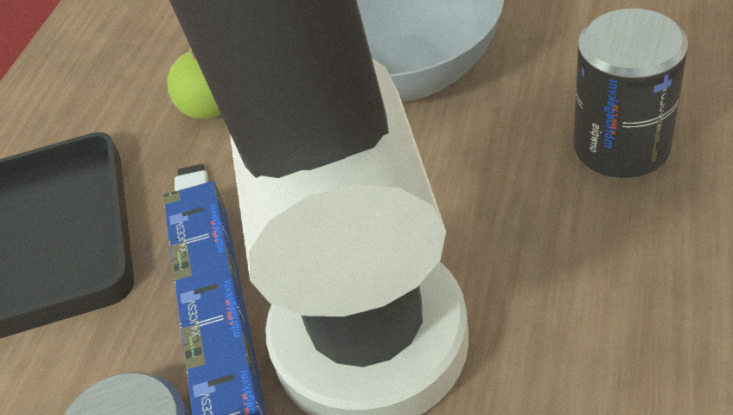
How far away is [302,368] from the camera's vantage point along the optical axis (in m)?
0.570

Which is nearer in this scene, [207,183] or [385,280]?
[385,280]

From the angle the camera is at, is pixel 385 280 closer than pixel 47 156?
Yes

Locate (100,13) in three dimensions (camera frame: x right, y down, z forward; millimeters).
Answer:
(-278, -203, 930)

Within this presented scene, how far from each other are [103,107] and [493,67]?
1.187 ft

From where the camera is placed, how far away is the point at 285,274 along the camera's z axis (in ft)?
1.493

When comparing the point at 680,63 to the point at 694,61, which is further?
the point at 694,61

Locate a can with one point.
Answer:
(627, 92)

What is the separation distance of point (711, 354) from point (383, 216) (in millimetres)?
271

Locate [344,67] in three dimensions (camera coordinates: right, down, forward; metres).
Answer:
(-0.010, -0.063, 0.398)

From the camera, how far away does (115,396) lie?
0.576m

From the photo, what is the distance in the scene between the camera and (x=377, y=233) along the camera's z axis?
17.54 inches

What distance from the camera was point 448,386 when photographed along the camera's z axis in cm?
57.5

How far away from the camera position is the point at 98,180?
0.759 m

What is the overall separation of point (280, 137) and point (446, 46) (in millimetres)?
426

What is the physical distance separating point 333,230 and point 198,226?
24.8 centimetres

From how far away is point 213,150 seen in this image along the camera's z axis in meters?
0.768

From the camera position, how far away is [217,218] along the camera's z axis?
2.176 ft
